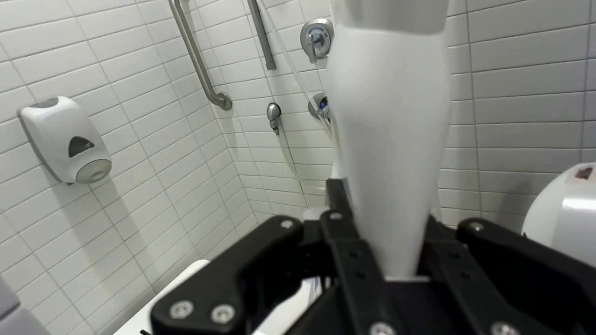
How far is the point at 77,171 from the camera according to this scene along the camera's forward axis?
1.007 meters

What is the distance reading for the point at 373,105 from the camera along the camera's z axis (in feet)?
0.344

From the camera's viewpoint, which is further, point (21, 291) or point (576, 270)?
point (21, 291)

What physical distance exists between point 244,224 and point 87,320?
789mm

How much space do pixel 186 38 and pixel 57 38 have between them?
41.4 centimetres

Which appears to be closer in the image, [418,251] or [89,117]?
[418,251]

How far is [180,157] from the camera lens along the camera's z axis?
1.408 metres

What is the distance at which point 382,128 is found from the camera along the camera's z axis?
10.6 centimetres

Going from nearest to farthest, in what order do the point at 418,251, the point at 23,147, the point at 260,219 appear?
the point at 418,251 → the point at 23,147 → the point at 260,219

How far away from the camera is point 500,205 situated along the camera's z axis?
1035 millimetres

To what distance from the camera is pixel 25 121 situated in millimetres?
934

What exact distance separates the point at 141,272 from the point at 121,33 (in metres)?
0.863

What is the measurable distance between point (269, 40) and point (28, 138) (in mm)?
783

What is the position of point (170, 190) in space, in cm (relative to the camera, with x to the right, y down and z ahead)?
(-51.4, 9.4, 137.8)

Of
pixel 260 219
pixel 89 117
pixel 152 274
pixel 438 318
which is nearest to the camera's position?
pixel 438 318

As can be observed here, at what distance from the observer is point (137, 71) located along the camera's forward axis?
1.218m

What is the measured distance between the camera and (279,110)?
132.4 centimetres

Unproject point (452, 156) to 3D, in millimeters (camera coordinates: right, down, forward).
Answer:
(465, -35, 1029)

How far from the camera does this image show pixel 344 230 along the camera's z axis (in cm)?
11.9

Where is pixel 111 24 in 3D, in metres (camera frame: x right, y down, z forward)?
(-0.617, -0.472, 1.128)

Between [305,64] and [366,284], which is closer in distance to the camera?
[366,284]

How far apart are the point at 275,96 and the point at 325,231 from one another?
122.1 cm

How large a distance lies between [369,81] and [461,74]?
3.004 feet
